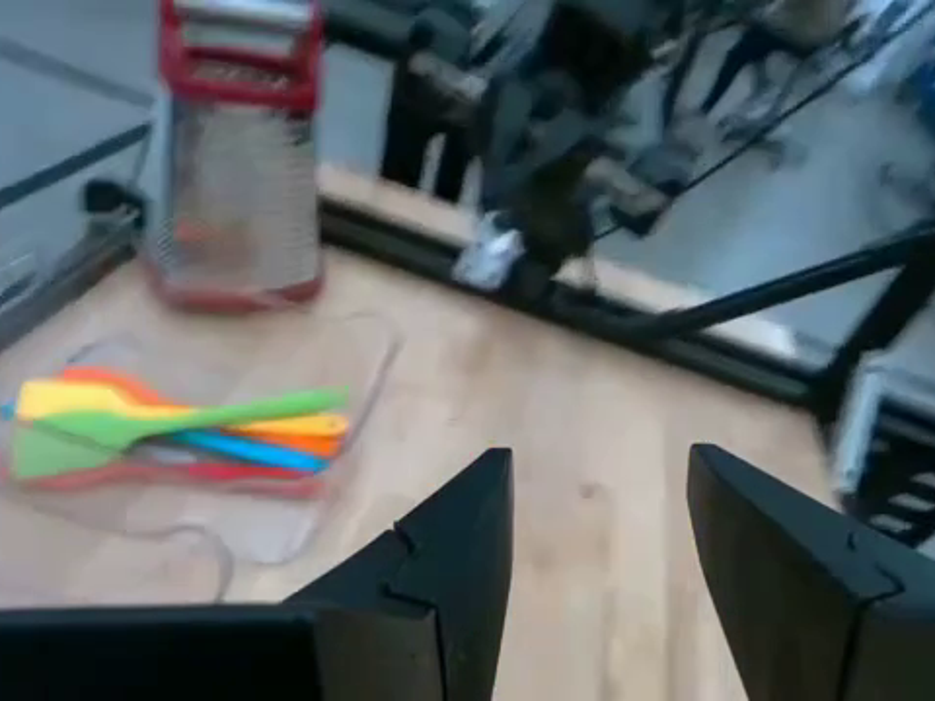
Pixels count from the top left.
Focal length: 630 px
[INFO] the green spoon at <71, 441> offset left or right (cm; use signs: + is right): -31.2
[INFO] camera depth of the green spoon at <71, 441> (cm): 40.3
